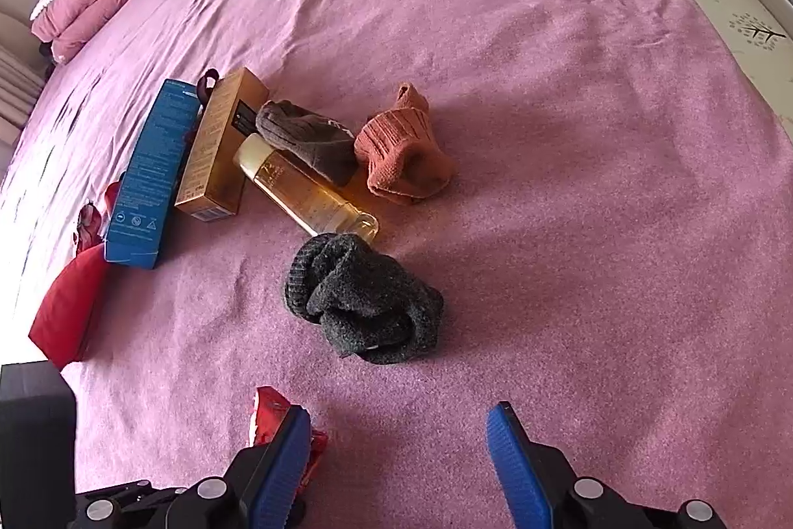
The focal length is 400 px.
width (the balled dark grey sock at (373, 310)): 5 cm
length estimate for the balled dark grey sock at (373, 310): 7 cm
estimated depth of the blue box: 26 cm
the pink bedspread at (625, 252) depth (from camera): 17 cm
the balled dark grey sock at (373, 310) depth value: 17 cm
